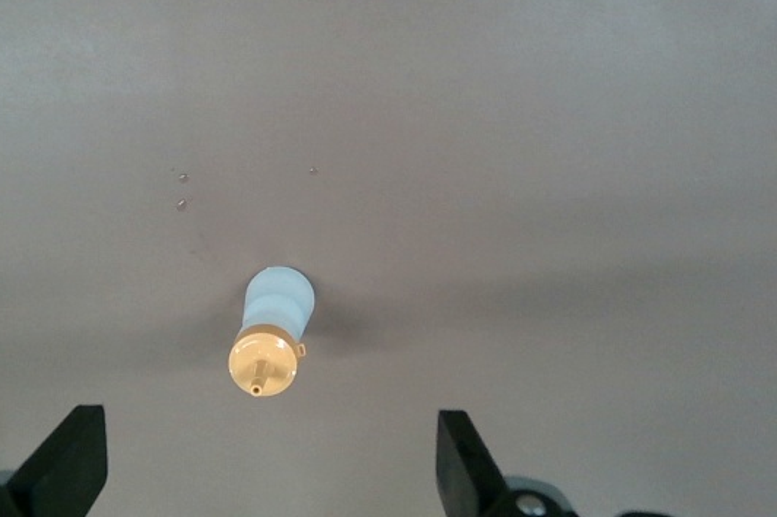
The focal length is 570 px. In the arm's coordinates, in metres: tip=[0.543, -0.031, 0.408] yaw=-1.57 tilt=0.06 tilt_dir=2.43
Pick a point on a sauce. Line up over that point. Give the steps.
Sauce: pixel (273, 330)
Going straight down, the gripper lands at: (314, 208)
Gap right in the picture ≈ -0.029 m
Gap up in the picture ≈ -0.073 m
Picture right, in the arm's axes = (cos(yaw), sin(yaw)) = (cos(-1.57), sin(-1.57)) = (0.001, -1.000)
Picture up, in the arm's axes = (-sin(yaw), cos(yaw)) = (1.000, 0.001)
Move = gap right × picture right + gap up × picture up = -0.029 × (0.001, -1.000) + (-0.073) × (1.000, 0.001) = (-0.073, 0.029) m
New position = tip + move = (0.543, -0.031) + (-0.073, 0.029) = (0.470, -0.002) m
Distance to move = √((-0.073)² + 0.029²) = 0.079 m
Lined up before moving (within 0.02 m)? 0.079 ≥ 0.02, so no
